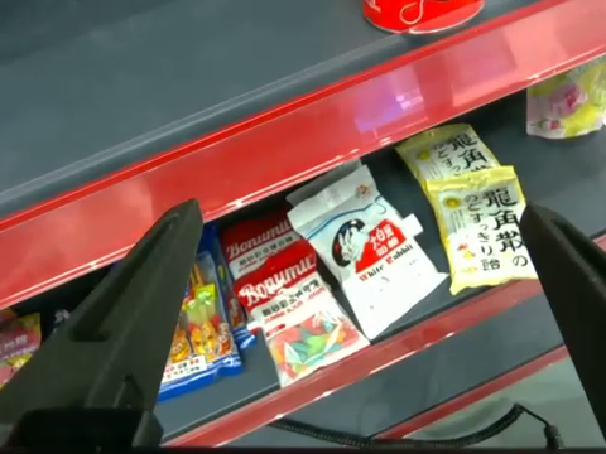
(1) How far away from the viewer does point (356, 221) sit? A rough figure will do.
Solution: 60 centimeters
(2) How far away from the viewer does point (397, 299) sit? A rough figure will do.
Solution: 56 centimeters
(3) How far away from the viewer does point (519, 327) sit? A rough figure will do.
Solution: 88 centimeters
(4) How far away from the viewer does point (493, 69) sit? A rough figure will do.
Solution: 22 centimeters
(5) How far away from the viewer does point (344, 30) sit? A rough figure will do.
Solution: 23 centimeters
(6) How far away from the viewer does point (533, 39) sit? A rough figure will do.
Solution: 22 centimeters
